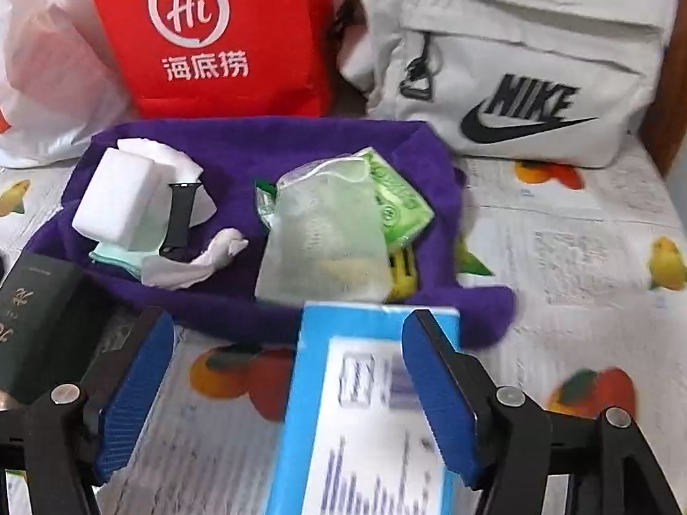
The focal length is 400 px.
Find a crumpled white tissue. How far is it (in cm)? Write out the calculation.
Position in the image: (196, 266)
Edge pixels: (142, 282), (247, 243)
Span in the image = sqrt((247 - 142)^2 + (282 - 243)^2) = 112 px
True span: about 8.3 cm
Distance from the camera = focal length * true span / span in the image = 400 * 8.3 / 112 = 29.6 cm
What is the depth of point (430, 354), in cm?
9.2
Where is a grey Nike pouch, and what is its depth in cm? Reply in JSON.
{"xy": [509, 67], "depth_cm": 29.8}
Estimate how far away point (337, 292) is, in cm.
25.0
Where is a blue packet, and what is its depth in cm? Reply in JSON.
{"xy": [365, 452], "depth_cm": 16.1}
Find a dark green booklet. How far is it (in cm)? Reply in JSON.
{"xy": [26, 335], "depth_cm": 22.2}
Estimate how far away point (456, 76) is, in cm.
32.1
